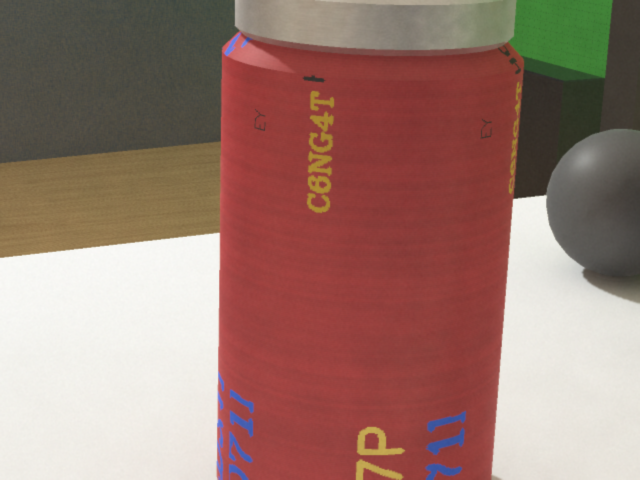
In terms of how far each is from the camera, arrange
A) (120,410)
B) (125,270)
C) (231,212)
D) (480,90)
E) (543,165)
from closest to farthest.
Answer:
(480,90)
(231,212)
(120,410)
(125,270)
(543,165)

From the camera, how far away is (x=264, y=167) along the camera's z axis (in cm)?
35.0

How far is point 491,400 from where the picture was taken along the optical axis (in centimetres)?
38.3

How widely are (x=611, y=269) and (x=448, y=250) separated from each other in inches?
10.55

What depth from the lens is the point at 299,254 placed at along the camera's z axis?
1.148 ft

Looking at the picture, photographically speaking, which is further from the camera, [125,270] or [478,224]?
[125,270]

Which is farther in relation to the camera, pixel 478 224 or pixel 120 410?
pixel 120 410

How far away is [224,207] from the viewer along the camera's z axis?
1.218 ft

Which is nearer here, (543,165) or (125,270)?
(125,270)

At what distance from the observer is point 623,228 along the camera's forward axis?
583 millimetres

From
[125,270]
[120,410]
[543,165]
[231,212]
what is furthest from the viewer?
[543,165]

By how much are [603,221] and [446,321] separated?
0.808 feet

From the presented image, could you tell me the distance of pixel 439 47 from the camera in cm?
33.6

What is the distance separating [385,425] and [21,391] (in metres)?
0.17

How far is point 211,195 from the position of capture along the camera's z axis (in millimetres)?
3643

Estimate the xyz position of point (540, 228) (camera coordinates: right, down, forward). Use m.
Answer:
(0.112, -0.006, 0.690)

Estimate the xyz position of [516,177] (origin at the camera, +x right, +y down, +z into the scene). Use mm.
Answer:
(493, -157, 3397)

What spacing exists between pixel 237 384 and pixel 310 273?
0.150 feet

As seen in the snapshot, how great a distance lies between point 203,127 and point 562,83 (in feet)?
4.55

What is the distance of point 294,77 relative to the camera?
338mm

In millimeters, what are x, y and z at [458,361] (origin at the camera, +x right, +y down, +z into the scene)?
(37, 33, 363)

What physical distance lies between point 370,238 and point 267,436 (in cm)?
6.6

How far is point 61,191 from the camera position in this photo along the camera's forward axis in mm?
3630
